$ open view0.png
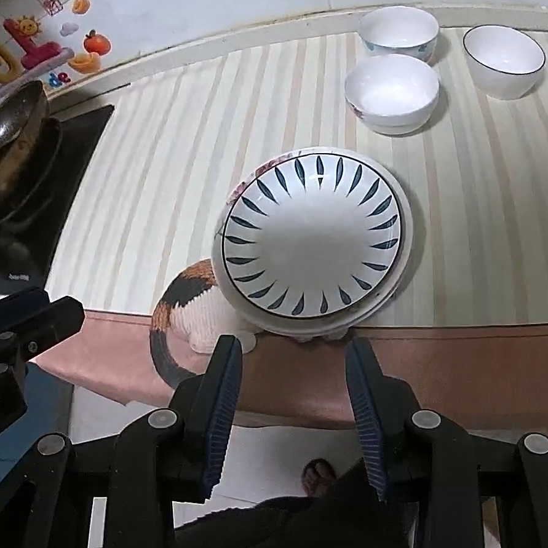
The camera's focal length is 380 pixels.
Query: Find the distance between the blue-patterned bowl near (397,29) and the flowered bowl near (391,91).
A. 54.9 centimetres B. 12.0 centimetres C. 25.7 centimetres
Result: B. 12.0 centimetres
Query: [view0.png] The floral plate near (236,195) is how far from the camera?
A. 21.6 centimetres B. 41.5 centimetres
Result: B. 41.5 centimetres
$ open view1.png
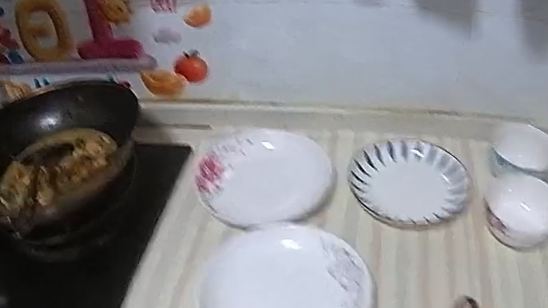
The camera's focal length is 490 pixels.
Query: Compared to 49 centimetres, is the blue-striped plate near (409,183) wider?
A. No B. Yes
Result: A. No
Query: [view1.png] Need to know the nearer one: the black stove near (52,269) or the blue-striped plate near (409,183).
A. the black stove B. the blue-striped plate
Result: A. the black stove
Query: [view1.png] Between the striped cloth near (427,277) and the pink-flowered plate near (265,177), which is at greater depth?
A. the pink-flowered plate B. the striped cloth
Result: A. the pink-flowered plate
